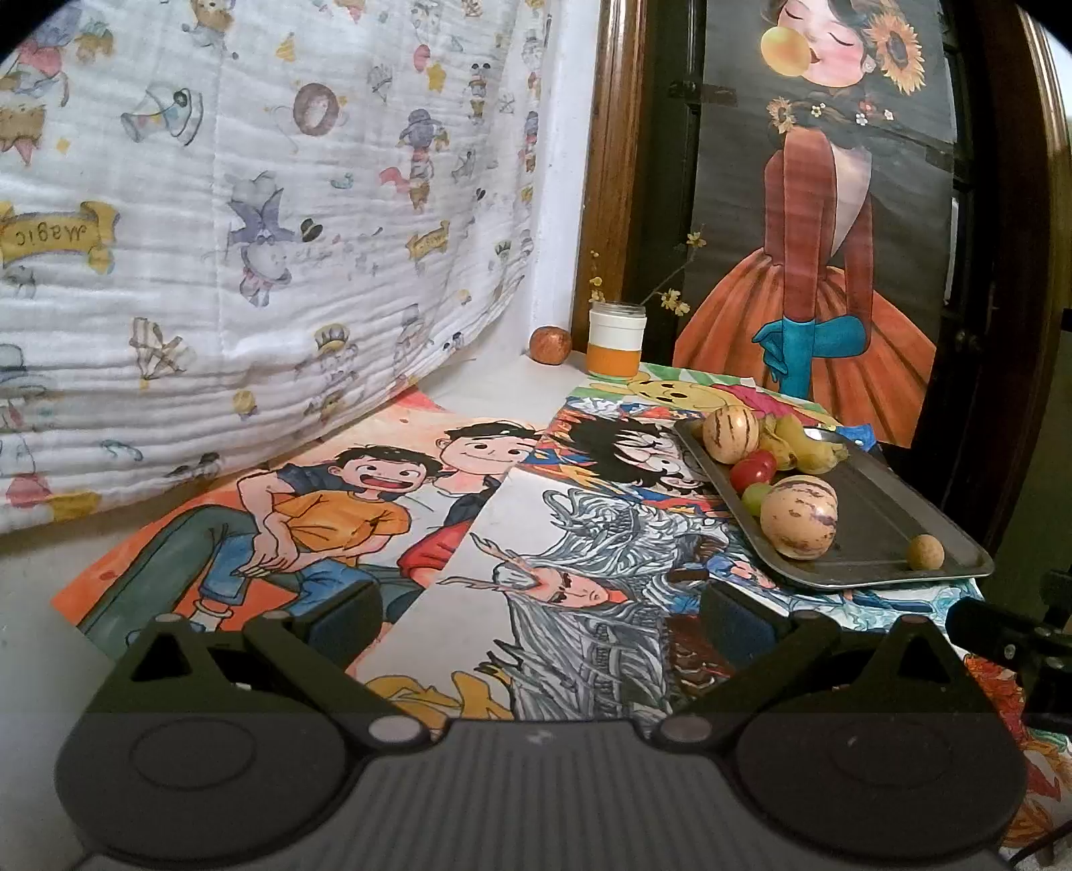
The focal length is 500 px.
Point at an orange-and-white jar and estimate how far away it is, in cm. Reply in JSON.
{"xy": [616, 325], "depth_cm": 66.5}
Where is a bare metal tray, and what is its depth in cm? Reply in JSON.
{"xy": [880, 512], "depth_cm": 33.7}
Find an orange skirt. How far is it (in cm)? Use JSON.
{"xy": [876, 388], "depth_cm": 87.3}
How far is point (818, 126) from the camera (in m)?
0.716
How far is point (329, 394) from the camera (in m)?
0.304
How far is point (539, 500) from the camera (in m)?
0.300
